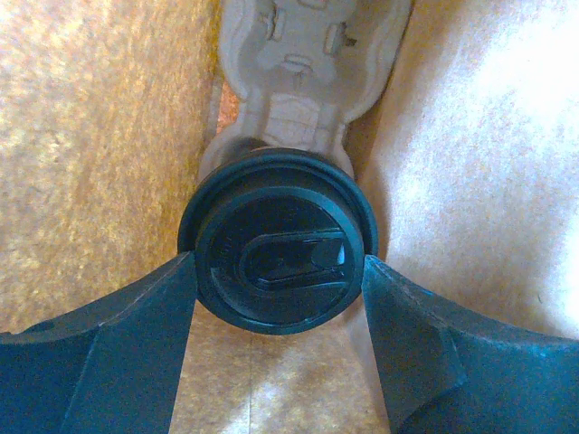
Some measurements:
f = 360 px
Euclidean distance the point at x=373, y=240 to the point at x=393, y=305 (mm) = 44
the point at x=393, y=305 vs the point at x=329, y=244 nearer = point at x=393, y=305
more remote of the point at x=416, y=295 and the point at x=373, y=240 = point at x=373, y=240
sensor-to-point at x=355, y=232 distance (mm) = 141
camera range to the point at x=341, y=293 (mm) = 147
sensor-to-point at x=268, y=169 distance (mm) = 146
